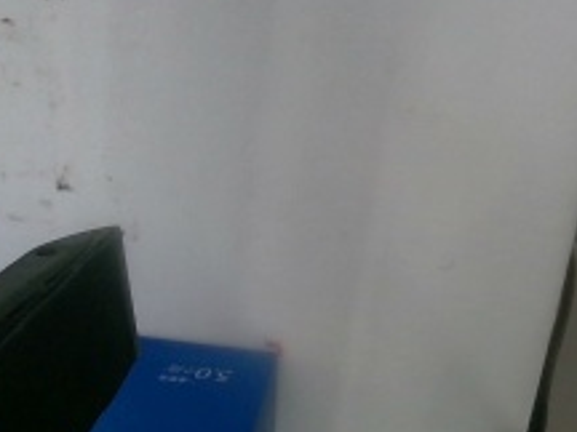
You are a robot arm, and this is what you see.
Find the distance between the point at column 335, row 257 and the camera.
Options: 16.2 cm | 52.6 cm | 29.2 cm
29.2 cm
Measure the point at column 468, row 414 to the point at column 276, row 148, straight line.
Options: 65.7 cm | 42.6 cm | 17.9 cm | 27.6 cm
17.9 cm
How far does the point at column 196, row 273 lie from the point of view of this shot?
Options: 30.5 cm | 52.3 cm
30.5 cm
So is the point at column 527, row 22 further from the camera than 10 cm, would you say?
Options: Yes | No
Yes
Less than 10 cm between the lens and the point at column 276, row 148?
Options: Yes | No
No
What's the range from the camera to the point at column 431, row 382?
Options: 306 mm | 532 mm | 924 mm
306 mm
